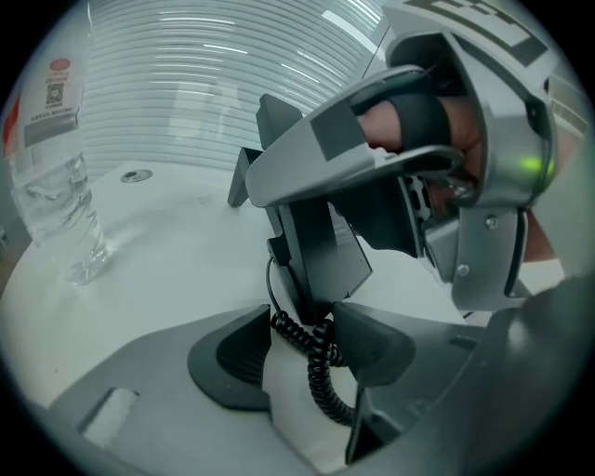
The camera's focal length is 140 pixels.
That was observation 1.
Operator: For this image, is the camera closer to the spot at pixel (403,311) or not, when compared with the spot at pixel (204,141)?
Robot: Yes
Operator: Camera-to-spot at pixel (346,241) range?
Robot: 159 mm
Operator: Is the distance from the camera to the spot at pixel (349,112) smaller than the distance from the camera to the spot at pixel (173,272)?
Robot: Yes
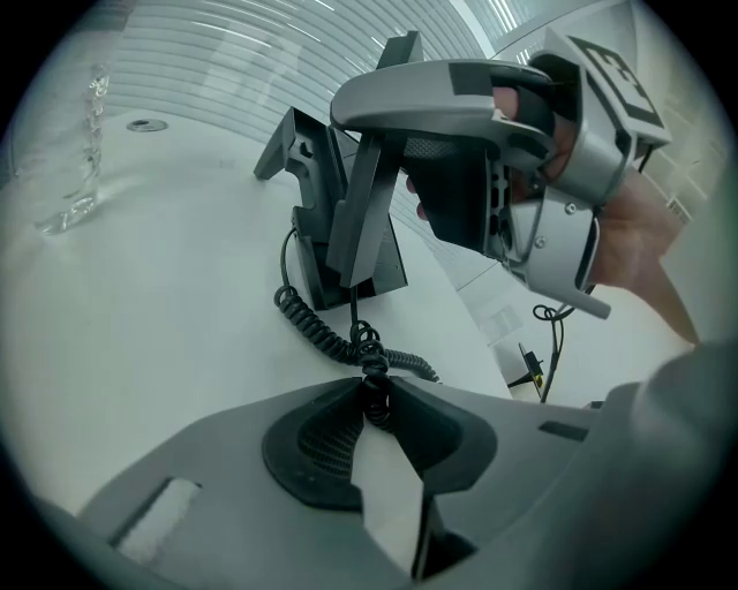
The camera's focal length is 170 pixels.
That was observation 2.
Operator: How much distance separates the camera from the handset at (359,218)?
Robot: 91 mm
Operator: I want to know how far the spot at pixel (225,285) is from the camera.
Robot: 94 mm
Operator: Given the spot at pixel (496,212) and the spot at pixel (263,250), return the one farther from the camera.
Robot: The spot at pixel (263,250)
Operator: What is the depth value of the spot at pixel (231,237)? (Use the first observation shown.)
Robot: 164 mm
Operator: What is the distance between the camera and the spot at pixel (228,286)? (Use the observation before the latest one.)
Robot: 118 mm
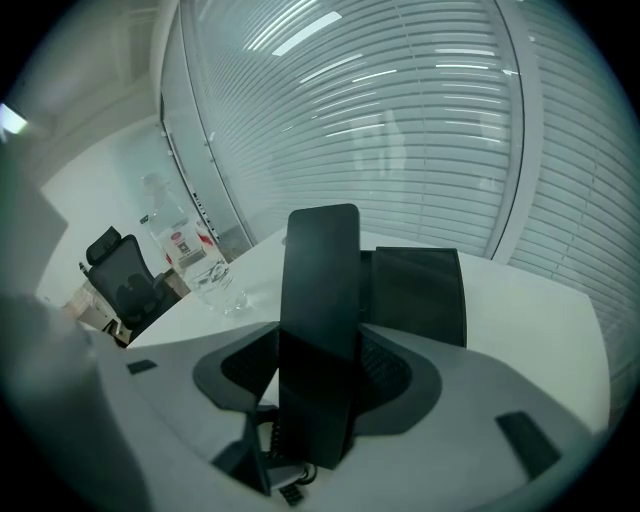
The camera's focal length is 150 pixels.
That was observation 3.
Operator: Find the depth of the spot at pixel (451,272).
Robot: 94 mm
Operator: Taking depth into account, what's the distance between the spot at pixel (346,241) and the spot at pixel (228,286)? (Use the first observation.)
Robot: 134 mm
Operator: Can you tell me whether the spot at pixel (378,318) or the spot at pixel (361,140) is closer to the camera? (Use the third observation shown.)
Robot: The spot at pixel (378,318)
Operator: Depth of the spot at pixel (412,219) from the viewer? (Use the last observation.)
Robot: 281 mm
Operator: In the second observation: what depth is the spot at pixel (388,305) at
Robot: 196 mm
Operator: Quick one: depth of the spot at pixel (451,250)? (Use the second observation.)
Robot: 745 mm
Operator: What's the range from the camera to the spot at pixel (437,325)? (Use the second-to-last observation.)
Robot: 255 mm
